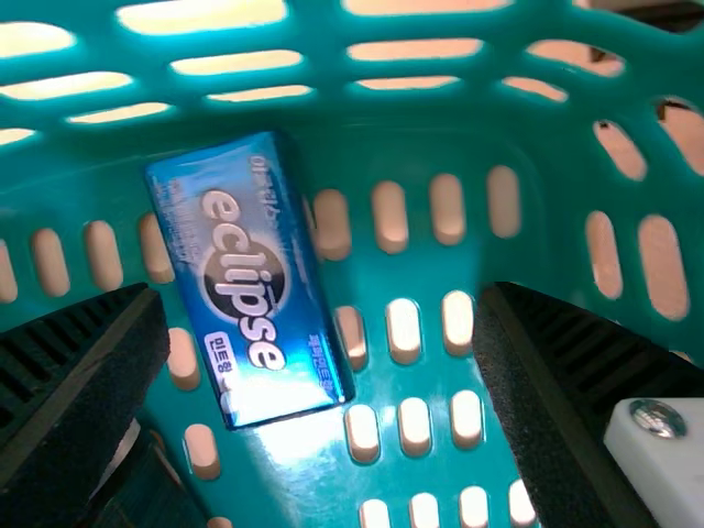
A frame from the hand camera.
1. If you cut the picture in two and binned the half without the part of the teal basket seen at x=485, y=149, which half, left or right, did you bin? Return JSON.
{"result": "left"}
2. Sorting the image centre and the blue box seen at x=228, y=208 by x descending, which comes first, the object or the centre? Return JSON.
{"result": "the centre"}
